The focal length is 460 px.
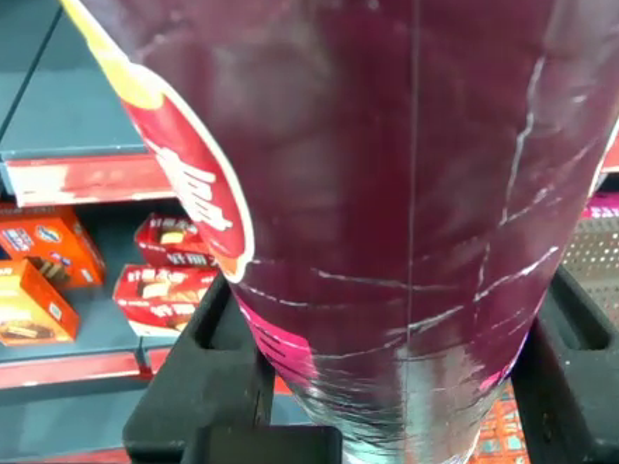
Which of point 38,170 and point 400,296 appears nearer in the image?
point 400,296

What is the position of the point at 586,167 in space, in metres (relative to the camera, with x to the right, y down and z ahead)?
(0.031, -0.007, 0.049)

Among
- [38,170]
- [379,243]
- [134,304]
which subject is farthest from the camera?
[134,304]

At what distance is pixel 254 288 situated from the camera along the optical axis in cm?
6.6

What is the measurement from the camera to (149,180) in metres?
0.412

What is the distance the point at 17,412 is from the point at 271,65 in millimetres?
1213

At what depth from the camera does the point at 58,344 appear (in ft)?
2.427

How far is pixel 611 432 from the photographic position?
62 mm

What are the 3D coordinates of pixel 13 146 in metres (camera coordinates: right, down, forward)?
(-0.243, -0.071, 0.403)

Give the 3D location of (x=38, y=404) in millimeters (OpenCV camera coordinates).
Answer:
(-564, 362, 1028)

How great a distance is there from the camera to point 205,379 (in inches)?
3.22

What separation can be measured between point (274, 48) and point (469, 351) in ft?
0.185

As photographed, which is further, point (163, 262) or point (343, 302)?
point (163, 262)

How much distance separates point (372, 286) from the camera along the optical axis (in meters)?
0.059

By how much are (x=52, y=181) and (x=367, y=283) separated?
1.366ft

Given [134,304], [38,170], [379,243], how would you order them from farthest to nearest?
[134,304] > [38,170] > [379,243]

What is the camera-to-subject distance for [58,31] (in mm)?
499

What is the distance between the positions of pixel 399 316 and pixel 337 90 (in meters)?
0.035

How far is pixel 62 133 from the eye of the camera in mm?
409

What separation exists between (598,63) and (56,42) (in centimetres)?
55.7

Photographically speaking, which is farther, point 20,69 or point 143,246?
point 143,246

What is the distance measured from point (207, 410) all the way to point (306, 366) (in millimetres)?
17

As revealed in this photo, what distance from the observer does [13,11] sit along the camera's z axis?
0.522 meters
